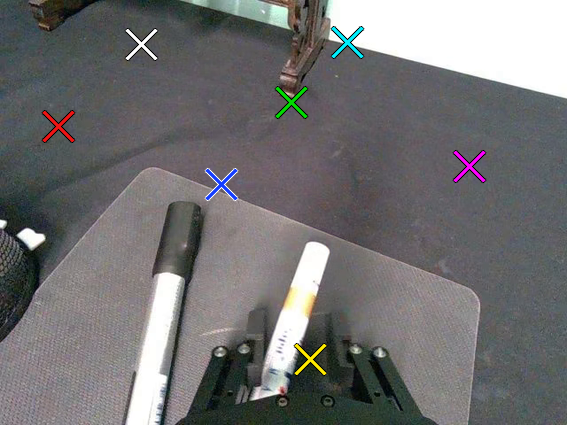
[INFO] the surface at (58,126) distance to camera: 26.8 centimeters.
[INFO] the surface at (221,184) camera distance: 24.0 centimeters.
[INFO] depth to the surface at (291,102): 28.8 centimeters.
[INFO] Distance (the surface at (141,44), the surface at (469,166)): 30.6 centimeters.
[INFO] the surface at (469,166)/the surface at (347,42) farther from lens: The surface at (347,42).
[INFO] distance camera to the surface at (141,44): 32.7 centimeters.
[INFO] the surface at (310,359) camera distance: 17.8 centimeters.
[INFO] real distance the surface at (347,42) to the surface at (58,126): 26.4 centimeters.
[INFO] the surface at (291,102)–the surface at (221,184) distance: 9.9 centimeters.
